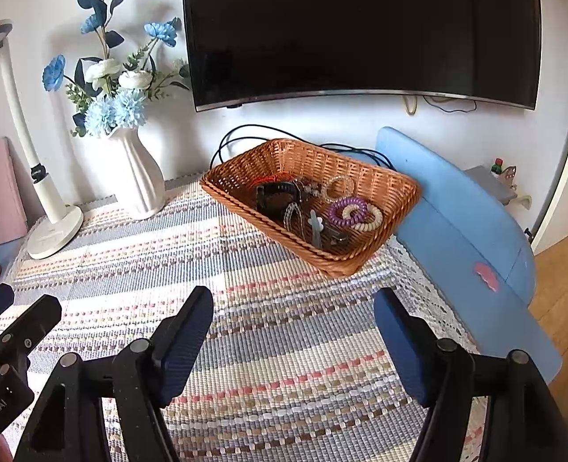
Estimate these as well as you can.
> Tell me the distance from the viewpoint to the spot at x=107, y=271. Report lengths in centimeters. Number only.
35.1
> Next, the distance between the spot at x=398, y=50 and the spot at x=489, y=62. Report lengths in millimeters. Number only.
290
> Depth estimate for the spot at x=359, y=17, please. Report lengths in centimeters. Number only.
33.7
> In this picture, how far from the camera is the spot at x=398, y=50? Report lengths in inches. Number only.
15.1
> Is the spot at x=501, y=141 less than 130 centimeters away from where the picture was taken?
yes
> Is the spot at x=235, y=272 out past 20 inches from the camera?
no
